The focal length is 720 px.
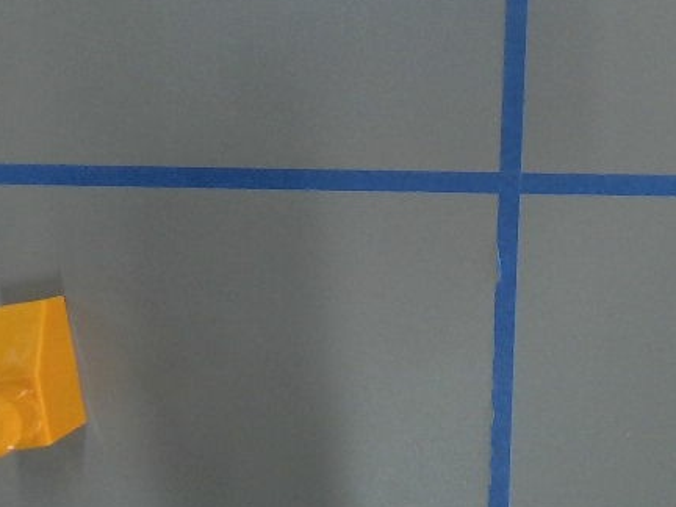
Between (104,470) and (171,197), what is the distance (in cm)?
13.7

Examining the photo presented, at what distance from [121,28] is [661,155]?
259 mm

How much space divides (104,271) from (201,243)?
4.9 cm

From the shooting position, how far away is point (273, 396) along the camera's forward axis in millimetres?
349

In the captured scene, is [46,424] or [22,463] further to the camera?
[22,463]

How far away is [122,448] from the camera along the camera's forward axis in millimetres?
357

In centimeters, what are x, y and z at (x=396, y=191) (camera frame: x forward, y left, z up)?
(34.0, -2.8, 2.9)

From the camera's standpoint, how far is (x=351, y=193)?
34.1 centimetres

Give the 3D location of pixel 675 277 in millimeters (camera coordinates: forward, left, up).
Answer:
(332, -157, -11)

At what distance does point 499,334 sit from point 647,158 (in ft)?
0.347

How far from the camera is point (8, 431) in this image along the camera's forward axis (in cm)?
30.3

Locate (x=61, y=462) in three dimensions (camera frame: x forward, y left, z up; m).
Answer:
(0.359, 0.135, -0.103)

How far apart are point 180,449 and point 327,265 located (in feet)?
0.379

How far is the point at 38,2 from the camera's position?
34.8 cm

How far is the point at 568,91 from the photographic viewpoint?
0.331m

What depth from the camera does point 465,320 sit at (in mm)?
340

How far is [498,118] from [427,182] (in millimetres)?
44

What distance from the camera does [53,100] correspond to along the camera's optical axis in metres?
0.350

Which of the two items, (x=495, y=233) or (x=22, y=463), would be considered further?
(x=22, y=463)

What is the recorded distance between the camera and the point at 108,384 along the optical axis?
0.356 m
